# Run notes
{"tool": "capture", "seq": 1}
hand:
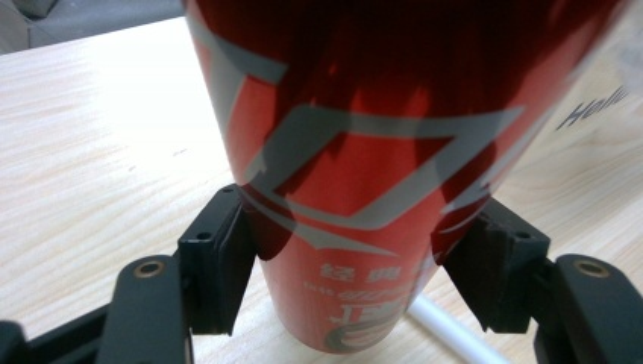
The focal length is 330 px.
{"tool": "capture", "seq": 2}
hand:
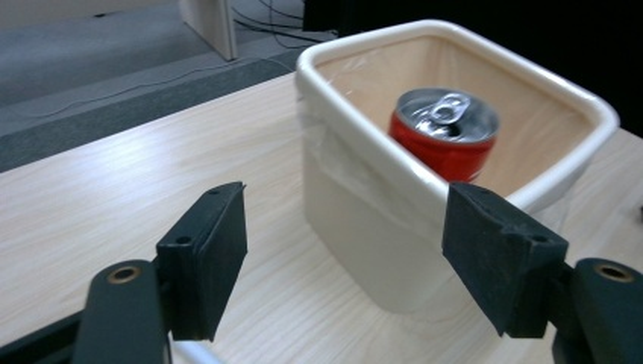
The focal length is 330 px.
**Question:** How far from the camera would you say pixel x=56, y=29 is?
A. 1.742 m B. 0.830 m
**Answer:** A

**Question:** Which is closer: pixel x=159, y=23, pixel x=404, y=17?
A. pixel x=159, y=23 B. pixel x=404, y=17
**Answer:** B

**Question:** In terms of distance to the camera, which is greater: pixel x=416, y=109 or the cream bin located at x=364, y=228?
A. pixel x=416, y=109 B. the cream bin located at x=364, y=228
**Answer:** B

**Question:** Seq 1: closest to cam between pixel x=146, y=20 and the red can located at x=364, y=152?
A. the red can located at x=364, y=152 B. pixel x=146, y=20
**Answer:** A

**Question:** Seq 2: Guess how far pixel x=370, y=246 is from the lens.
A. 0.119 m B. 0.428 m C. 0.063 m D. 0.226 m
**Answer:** D

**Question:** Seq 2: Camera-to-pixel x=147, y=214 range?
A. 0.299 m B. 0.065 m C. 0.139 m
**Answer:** A

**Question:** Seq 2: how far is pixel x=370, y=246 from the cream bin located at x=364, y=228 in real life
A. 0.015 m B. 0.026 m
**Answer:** A

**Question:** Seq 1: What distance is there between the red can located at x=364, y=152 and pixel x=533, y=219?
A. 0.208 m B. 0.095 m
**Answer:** A

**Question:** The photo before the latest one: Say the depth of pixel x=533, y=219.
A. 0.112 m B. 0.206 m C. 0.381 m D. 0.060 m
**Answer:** B

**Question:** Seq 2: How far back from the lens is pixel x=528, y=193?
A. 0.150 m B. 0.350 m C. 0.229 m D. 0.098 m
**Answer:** A

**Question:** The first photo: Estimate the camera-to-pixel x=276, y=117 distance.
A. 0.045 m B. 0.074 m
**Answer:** A

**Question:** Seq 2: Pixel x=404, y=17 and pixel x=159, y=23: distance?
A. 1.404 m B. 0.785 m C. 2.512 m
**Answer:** A

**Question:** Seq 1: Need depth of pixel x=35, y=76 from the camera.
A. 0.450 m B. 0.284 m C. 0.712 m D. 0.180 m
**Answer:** B

